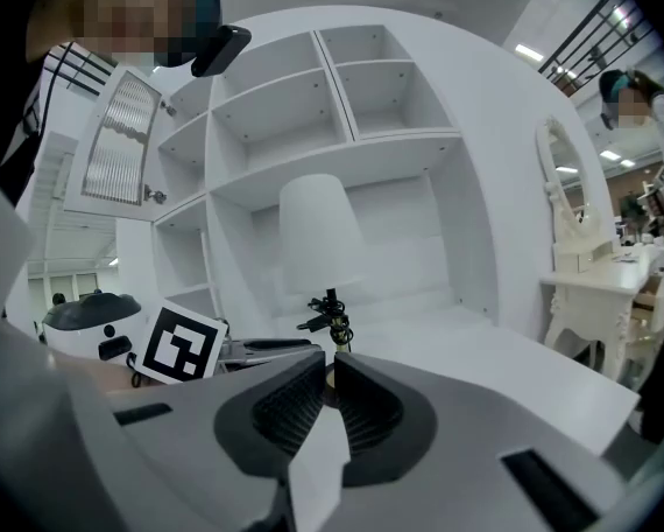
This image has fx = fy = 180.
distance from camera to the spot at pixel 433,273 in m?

around 0.549 meters

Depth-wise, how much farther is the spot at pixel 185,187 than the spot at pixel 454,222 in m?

around 0.090 meters

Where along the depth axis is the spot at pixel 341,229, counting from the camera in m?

around 0.228 meters

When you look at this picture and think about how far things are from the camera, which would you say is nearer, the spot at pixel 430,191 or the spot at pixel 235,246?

the spot at pixel 235,246

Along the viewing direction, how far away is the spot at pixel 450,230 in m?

around 0.493 meters

